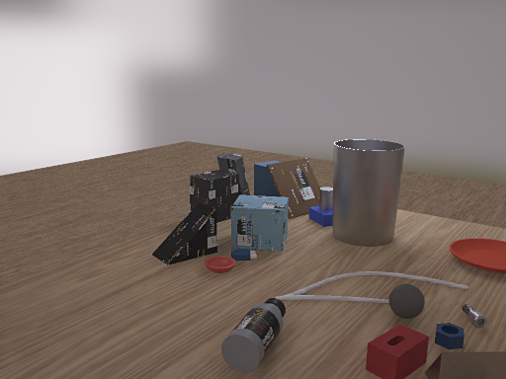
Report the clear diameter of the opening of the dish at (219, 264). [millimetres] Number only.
43
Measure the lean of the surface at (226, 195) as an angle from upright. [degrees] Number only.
0
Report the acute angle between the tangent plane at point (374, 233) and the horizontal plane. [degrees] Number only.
87
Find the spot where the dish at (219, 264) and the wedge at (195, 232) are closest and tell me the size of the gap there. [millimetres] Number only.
38
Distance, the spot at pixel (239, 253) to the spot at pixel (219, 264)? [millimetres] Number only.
42
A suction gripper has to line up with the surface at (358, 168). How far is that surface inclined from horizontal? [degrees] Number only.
88
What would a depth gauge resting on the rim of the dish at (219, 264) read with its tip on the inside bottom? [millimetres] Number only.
9
